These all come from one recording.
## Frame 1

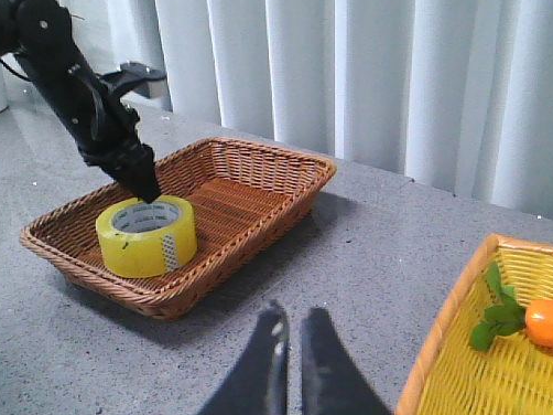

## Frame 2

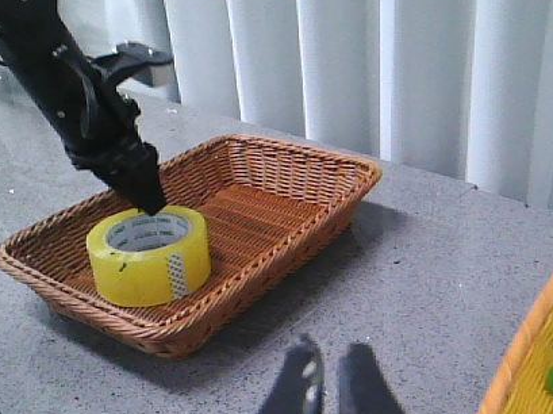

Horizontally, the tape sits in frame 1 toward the left.
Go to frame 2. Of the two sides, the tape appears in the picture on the left.
